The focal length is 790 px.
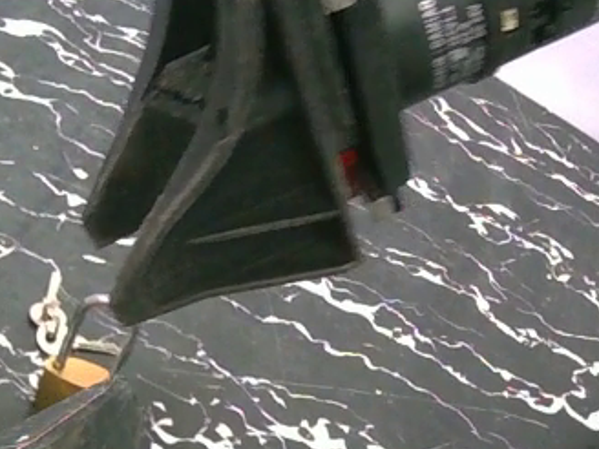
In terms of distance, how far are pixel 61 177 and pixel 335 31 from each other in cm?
25.9

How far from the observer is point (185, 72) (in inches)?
10.11

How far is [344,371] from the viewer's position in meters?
0.411

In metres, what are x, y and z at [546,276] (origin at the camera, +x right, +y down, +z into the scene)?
(0.181, 0.038, 0.563)

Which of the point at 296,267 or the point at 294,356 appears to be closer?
the point at 296,267

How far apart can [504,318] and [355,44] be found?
339 mm

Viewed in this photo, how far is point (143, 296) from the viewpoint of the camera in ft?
0.807

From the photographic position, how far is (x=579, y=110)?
791 mm

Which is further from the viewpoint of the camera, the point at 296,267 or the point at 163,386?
the point at 163,386

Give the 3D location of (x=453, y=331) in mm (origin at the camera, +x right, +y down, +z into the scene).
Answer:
(95, 65, 473)

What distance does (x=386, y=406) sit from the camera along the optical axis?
0.407 metres

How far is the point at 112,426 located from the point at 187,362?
0.777ft

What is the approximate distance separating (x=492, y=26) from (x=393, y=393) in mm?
237

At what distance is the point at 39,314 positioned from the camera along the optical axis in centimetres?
35.7

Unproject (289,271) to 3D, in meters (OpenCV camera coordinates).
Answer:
(-0.003, 0.015, 0.252)

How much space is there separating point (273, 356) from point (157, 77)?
0.183 m

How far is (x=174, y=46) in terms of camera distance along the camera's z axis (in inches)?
9.94

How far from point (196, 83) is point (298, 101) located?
6.0cm

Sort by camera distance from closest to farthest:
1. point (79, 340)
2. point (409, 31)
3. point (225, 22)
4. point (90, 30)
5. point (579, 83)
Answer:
point (225, 22)
point (409, 31)
point (79, 340)
point (90, 30)
point (579, 83)

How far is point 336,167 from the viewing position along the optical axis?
8.83 inches

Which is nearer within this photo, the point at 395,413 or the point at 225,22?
the point at 225,22

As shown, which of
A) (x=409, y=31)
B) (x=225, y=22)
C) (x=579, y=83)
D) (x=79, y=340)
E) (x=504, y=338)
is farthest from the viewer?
(x=579, y=83)

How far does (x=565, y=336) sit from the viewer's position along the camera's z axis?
52.0 cm
